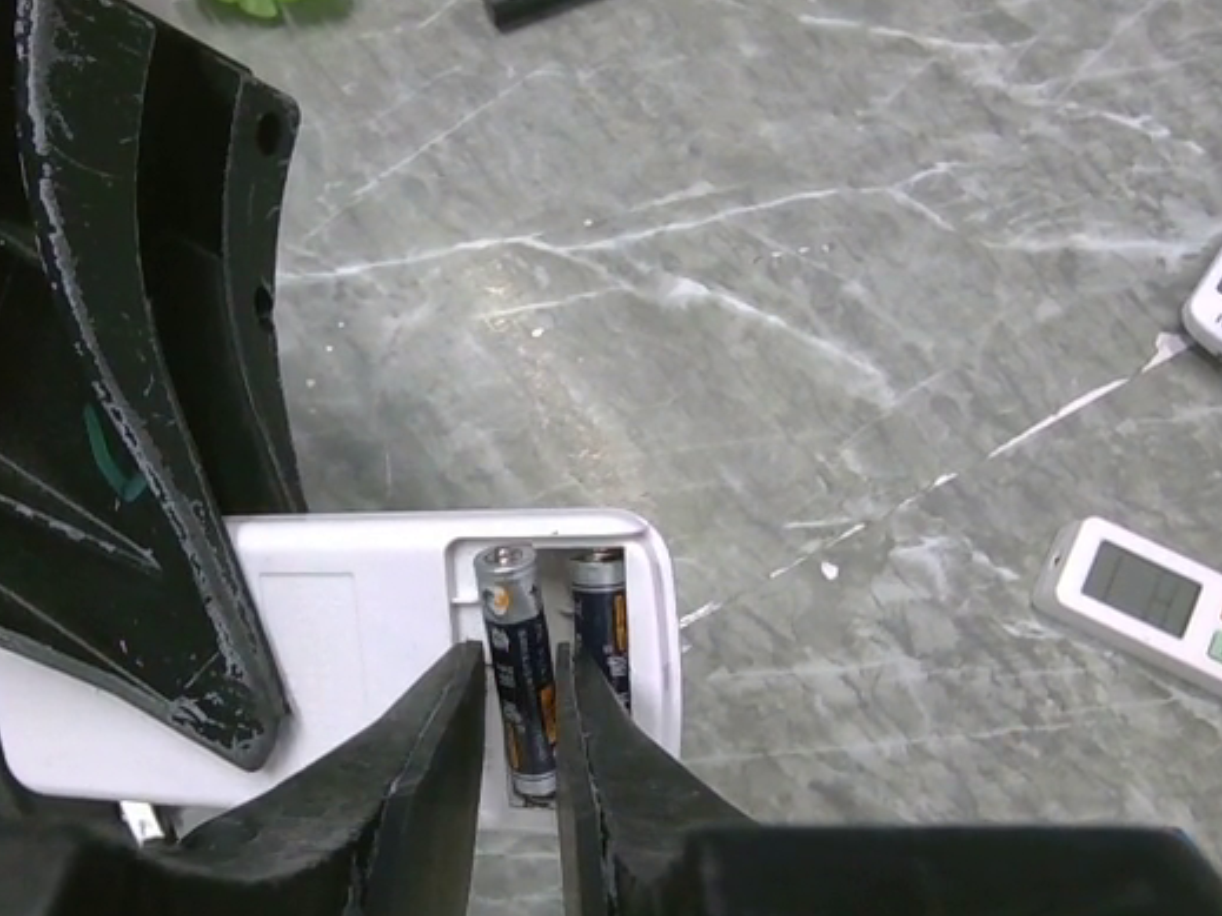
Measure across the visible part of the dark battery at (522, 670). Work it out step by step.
Real size ≈ 4.2 cm
Opposite edges: (502, 545), (543, 798)
Size in pixels = √((543 - 502)² + (798 - 545)²) = 256 px
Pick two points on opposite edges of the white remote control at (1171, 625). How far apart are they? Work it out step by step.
Real size ≈ 3.8 cm
Opposite edges: (1154, 663), (1200, 565)
Size in pixels = √((1200 - 1154)² + (663 - 565)²) = 108 px
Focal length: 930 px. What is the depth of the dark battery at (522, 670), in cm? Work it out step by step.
Distance = focal length × real size / size in pixels = 930 × 4.2 / 256 = 15.3 cm
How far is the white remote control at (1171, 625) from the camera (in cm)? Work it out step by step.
Distance = focal length × real size / size in pixels = 930 × 3.8 / 108 = 32.7 cm
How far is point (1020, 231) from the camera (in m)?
0.363
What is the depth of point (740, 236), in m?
0.365
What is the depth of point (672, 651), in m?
0.148
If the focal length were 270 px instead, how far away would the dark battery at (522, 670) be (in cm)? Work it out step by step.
Distance = focal length × real size / size in pixels = 270 × 4.2 / 256 = 4.4 cm
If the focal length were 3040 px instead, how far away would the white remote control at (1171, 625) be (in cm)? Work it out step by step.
Distance = focal length × real size / size in pixels = 3040 × 3.8 / 108 = 107.0 cm
